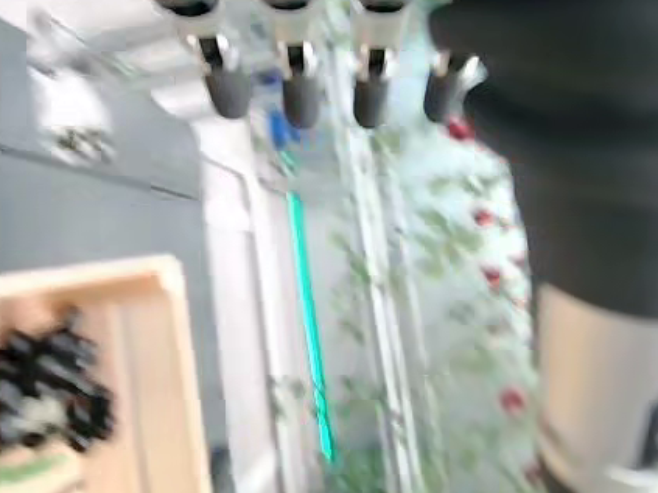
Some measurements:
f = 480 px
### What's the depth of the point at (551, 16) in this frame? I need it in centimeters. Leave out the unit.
6.8

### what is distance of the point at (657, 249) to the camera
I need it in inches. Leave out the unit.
3.3

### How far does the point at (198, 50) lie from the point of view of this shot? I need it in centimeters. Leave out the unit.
17.3

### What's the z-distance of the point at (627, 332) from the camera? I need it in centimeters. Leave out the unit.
12.1

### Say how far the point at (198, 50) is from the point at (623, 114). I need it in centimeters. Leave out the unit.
14.3

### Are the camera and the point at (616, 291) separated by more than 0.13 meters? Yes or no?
no

